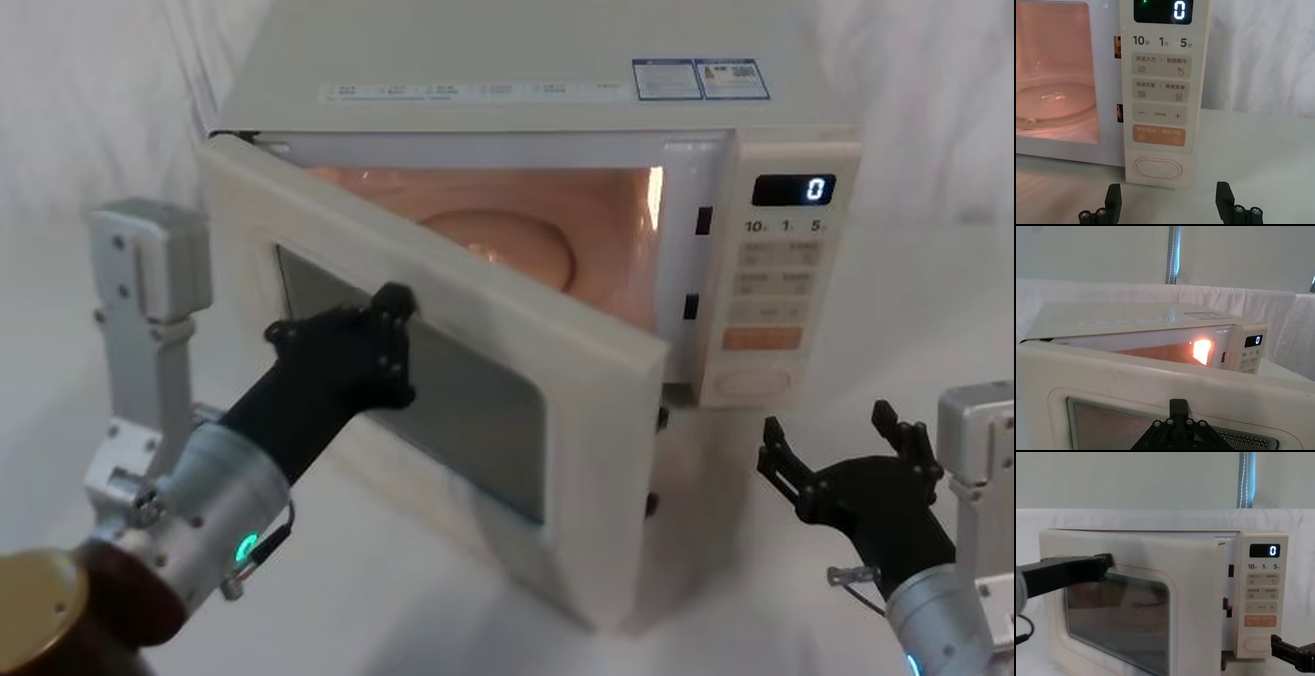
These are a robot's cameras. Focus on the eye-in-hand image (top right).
Input: Compute the depth of the pill-shaped button located at (x=1157, y=169) in camera coordinates. [cm] No need to be exact.
Output: 29 centimetres
Input: The orange key located at (x=1159, y=136) closer than point (x=1043, y=158)? (yes/no)
Output: yes
Input: Now find how far the orange key located at (x=1159, y=136) is from the pill-shaped button located at (x=1157, y=169). [cm] No need to be exact.
Output: 5 centimetres
Input: How much is the distance from point (x=1110, y=101) to point (x=1043, y=158), in cm? No need to be exact.
Output: 18 centimetres
Input: Depth to point (x=1069, y=173), please. [cm] No need to be exact.
Output: 33 centimetres
